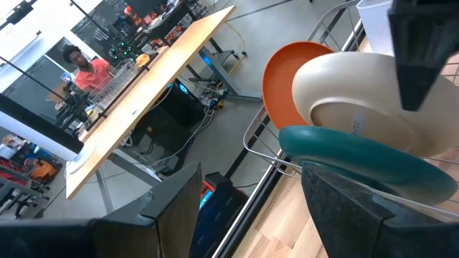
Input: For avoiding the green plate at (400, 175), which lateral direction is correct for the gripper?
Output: left
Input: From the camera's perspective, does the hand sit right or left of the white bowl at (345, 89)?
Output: left
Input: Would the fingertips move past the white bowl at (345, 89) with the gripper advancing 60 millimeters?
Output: No.
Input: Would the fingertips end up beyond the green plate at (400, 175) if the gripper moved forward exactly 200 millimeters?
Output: Yes.
